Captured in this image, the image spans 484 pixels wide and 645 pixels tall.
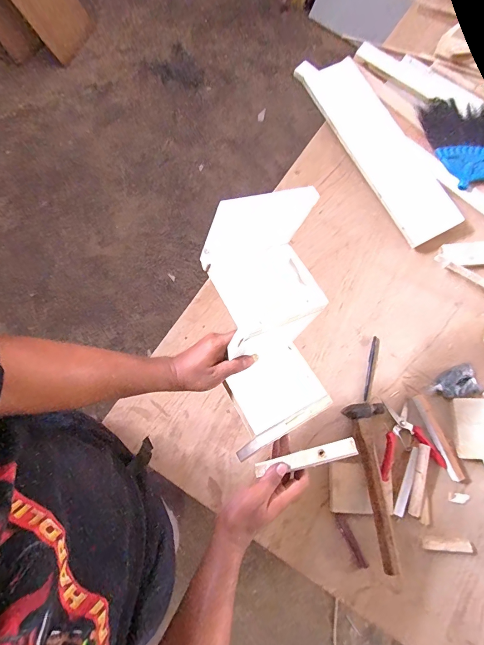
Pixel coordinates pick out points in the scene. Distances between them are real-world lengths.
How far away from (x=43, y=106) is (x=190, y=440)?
1.65m

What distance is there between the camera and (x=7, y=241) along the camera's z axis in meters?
1.45

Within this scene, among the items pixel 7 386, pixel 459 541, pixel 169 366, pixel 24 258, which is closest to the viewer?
pixel 7 386

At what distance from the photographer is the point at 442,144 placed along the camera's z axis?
87.0 cm

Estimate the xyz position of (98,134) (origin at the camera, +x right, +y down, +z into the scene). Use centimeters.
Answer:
(-65.3, -86.0, 154.2)

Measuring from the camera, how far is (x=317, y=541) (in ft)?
2.17

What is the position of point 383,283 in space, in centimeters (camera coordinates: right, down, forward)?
(33.8, -9.3, 80.5)

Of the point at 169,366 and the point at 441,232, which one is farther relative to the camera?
the point at 441,232

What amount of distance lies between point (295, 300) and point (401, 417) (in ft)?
1.45

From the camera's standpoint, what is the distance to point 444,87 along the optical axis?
0.89 m

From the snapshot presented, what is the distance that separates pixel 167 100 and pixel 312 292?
5.279 ft

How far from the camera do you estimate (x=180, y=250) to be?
1.53 metres

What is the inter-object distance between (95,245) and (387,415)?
4.372 feet

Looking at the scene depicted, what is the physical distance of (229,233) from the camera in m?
0.42

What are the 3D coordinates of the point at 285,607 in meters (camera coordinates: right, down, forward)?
(0.159, 1.047, 1.243)

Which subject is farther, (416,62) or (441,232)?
(416,62)

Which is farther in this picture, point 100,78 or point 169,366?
point 100,78

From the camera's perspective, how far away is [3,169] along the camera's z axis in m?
1.48

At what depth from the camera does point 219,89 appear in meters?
1.65

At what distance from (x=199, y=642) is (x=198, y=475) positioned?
316 millimetres

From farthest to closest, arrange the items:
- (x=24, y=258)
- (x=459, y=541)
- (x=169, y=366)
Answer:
1. (x=24, y=258)
2. (x=459, y=541)
3. (x=169, y=366)

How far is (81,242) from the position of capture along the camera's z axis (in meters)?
1.48

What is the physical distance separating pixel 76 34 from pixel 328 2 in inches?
48.82
